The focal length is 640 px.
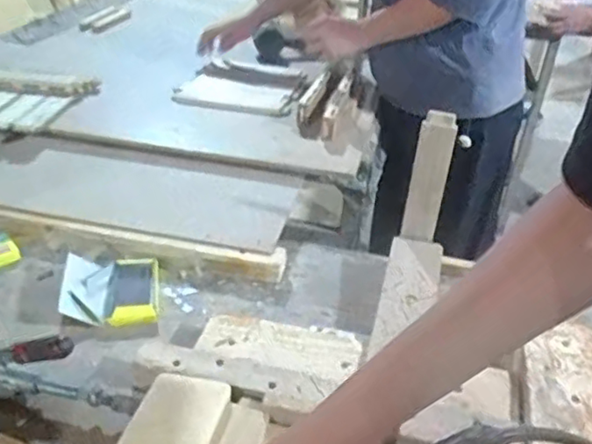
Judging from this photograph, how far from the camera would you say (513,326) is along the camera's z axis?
1.297ft

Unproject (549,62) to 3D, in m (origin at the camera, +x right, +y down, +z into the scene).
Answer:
(0.859, -0.540, 2.162)

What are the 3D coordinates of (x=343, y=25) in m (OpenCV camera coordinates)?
(0.091, -0.376, 1.228)

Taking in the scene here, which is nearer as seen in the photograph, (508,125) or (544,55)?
(508,125)

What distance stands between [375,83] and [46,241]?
77.8cm

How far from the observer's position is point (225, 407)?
2.127 ft

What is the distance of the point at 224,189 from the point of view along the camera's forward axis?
105.5cm

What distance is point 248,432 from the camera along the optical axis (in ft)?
2.077

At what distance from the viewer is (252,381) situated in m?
0.681

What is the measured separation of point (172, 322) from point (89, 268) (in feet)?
0.518

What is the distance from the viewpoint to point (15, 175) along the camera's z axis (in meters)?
1.028

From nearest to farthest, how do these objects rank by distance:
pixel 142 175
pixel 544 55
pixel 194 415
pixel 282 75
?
pixel 194 415 < pixel 142 175 < pixel 282 75 < pixel 544 55

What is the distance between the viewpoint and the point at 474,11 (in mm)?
1127

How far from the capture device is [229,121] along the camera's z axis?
1206mm

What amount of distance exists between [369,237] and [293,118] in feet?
0.927

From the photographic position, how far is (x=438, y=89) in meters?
1.224

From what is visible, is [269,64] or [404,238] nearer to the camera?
[404,238]

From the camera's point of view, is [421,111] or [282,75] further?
[282,75]

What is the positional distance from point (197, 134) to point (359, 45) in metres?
0.363

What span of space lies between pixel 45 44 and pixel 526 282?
1449mm

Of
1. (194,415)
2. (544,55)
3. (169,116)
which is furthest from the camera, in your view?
(544,55)

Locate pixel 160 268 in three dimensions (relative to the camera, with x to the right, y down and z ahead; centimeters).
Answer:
(-19.2, 6.5, 90.4)

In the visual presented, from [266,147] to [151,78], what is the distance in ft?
1.488
